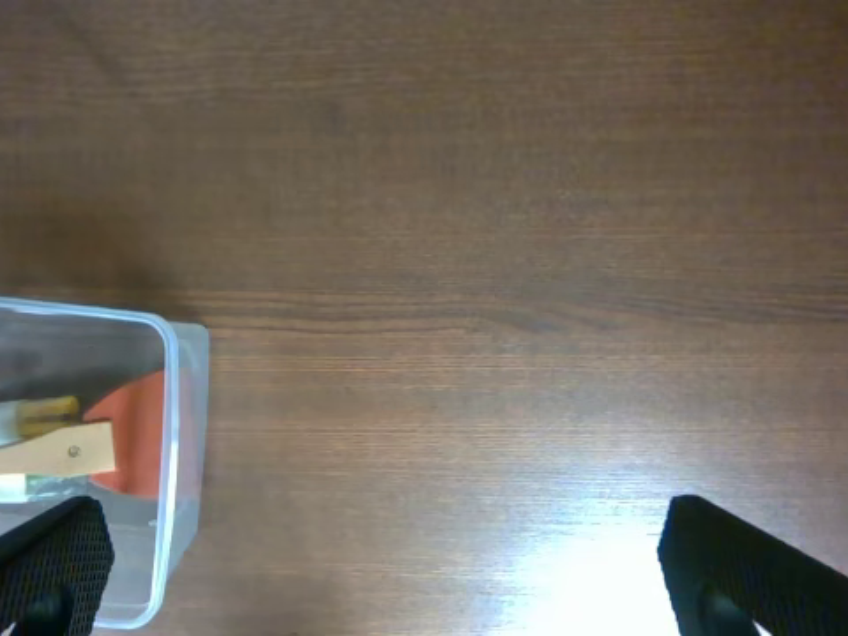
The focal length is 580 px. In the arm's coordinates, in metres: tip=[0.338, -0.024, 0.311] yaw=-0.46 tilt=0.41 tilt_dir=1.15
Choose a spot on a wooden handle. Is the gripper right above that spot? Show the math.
Wooden handle: pixel (73, 451)
Spot straight below the gripper: (386, 354)
Error right in the picture ≈ -0.214 m
Error up in the picture ≈ -0.065 m
Picture right, in the arm's axes = (cos(yaw), sin(yaw)) = (cos(-0.46), sin(-0.46)) = (0.896, -0.444)
Picture up, in the arm's axes = (-sin(yaw), cos(yaw)) = (0.444, 0.896)
Move = error right * picture right + error up * picture up = -0.214 * (0.896, -0.444) + (-0.065) * (0.444, 0.896) = (-0.221, 0.037) m
New position = tip + move = (0.338, -0.024) + (-0.221, 0.037) = (0.117, 0.013) m
Length of the move = sqrt((-0.221)^2 + 0.037^2) = 0.224 m
Lined up (within 0.02 m)? 0.224 >= 0.02, so no
